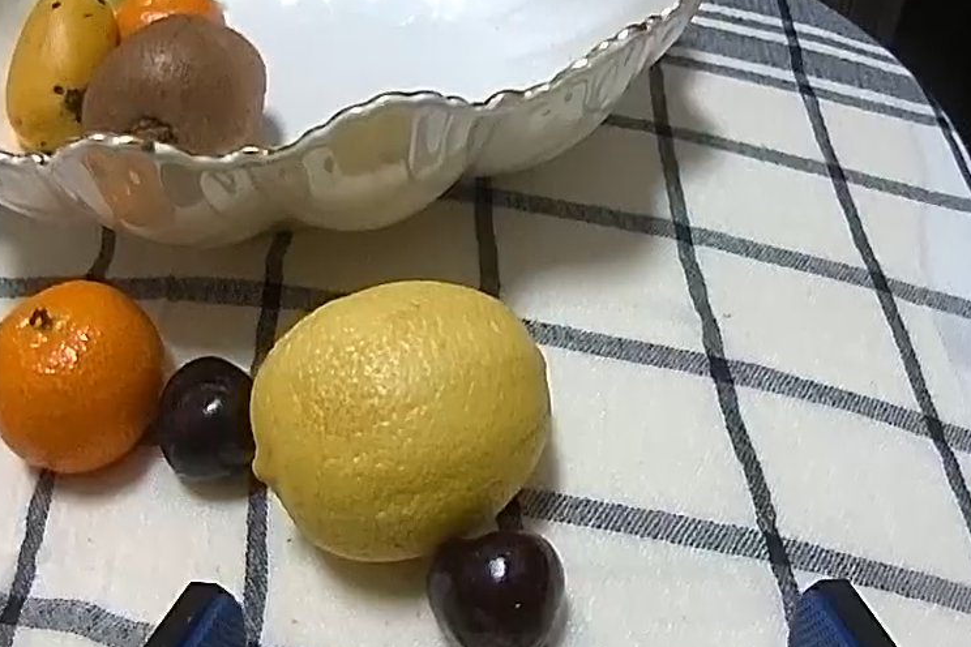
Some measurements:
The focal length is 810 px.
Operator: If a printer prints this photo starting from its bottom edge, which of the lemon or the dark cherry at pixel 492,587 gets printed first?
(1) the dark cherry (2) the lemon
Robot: (1) the dark cherry
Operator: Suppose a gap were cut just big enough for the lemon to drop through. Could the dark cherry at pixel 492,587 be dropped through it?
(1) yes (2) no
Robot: (1) yes
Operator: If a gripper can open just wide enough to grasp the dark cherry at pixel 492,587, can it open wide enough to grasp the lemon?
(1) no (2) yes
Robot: (1) no
